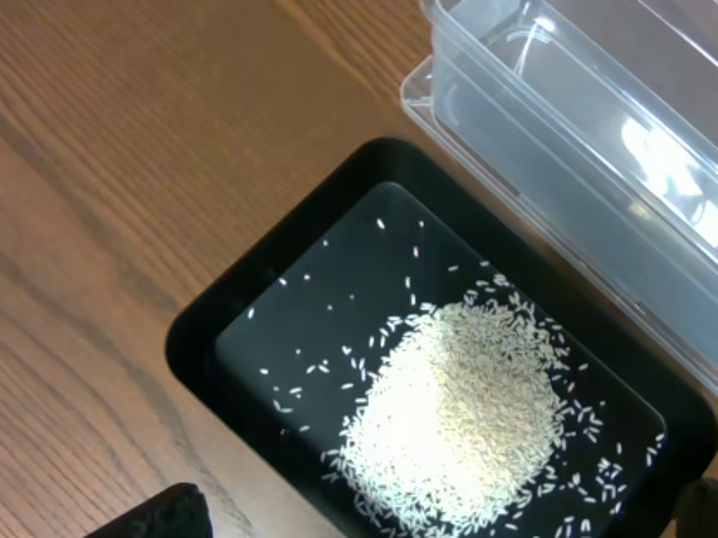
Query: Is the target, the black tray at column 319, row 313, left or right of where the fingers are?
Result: The black tray at column 319, row 313? left.
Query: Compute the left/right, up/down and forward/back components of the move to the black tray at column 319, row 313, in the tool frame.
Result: Move 74 millimetres left, 80 millimetres down and 237 millimetres forward.
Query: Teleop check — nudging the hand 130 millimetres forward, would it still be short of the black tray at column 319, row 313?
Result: yep
